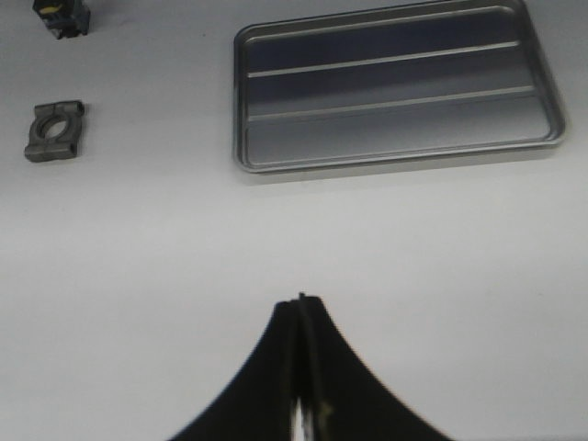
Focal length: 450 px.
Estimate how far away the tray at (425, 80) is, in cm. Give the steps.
Actual size ≈ 23.7 cm
Edges: (235, 98), (547, 68)
Apparent size = sqrt((547 - 235)^2 + (98 - 68)^2) = 313 px
Depth = focal length * actual size / apparent size = 450 * 23.7 / 313 = 34.1 cm
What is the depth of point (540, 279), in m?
0.280
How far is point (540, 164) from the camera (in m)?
0.314
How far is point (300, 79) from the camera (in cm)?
36.9
